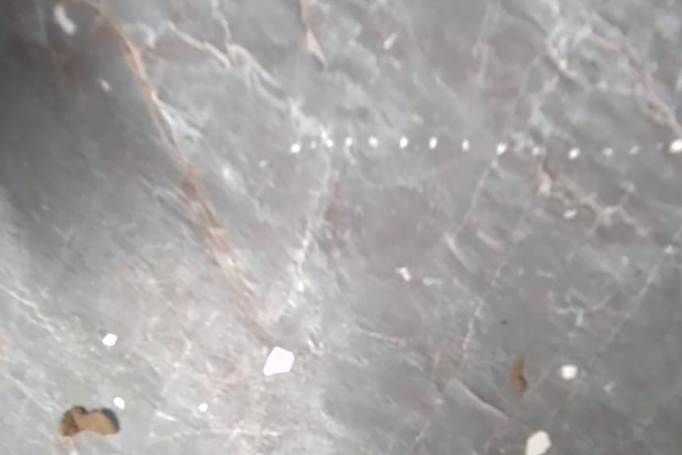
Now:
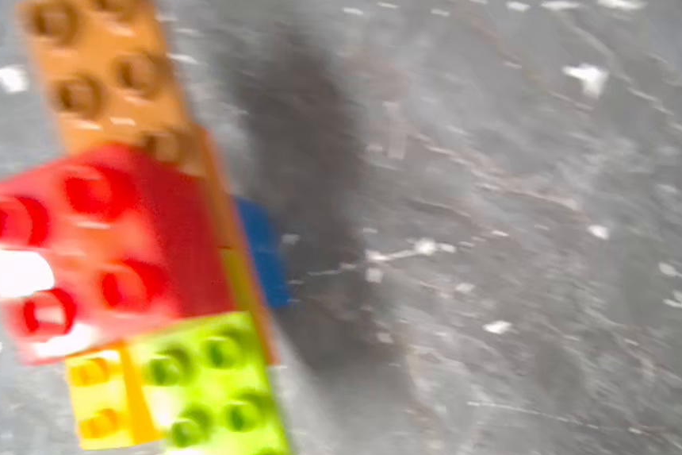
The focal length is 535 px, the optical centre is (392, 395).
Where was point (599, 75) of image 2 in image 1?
out of view
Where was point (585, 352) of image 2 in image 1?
out of view
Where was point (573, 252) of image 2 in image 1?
out of view
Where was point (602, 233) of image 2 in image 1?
out of view
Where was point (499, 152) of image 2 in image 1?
out of view
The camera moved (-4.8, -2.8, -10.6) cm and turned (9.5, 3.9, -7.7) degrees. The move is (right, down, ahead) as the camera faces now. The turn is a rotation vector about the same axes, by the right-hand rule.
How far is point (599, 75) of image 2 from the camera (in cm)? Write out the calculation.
In image 1: out of view, so can't triangulate
Estimated depth ≈ 17.6 cm
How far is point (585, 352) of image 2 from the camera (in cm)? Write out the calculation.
In image 1: out of view, so can't triangulate
Estimated depth ≈ 19.2 cm
